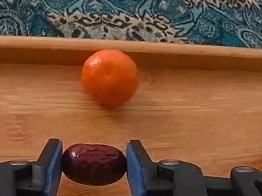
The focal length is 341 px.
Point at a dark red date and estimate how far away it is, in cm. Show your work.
Location: (93, 164)
Edges: (93, 186), (95, 144)
Apparent size = sqrt((95 - 93)^2 + (186 - 144)^2) = 42 px
Physical size ≈ 1.7 cm
Depth = focal length * physical size / apparent size = 341 * 1.7 / 42 = 13.8 cm
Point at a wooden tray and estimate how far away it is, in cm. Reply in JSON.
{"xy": [189, 124], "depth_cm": 21.9}
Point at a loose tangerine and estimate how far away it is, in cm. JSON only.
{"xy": [109, 77], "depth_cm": 20.4}
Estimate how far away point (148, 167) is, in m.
0.108
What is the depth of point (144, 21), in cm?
29.9
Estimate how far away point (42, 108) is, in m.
0.210
